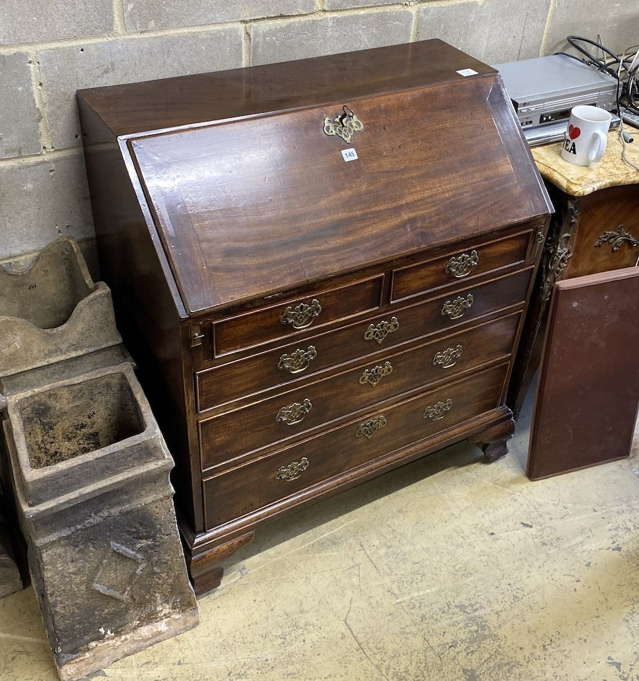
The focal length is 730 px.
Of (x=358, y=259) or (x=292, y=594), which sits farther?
(x=292, y=594)

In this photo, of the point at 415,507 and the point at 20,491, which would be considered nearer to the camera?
the point at 20,491

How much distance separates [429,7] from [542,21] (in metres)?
0.42

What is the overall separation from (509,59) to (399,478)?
1305 mm

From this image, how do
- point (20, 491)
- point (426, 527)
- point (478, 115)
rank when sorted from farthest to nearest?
point (426, 527), point (478, 115), point (20, 491)

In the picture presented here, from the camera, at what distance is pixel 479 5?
81.0 inches

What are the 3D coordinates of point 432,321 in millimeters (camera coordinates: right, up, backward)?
(273, 45, -1780)

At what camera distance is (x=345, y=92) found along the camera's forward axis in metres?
1.64

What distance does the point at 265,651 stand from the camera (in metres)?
1.73

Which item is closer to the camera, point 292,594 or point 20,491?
point 20,491

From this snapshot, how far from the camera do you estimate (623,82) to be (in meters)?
2.23

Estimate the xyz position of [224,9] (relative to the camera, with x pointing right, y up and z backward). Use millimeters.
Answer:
(-219, 768, -1703)

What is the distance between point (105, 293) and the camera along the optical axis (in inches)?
62.6

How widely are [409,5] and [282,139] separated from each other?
0.71m

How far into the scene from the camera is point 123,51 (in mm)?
1635

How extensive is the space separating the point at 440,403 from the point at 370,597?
54 centimetres

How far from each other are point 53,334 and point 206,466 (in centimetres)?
44

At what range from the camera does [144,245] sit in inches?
56.7

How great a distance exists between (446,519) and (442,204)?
3.02 feet

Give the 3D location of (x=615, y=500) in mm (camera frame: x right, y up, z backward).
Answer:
(861, -466, -2141)

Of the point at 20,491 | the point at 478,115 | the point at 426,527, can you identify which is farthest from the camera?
the point at 426,527

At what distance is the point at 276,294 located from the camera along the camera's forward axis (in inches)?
57.6

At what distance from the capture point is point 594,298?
6.56ft
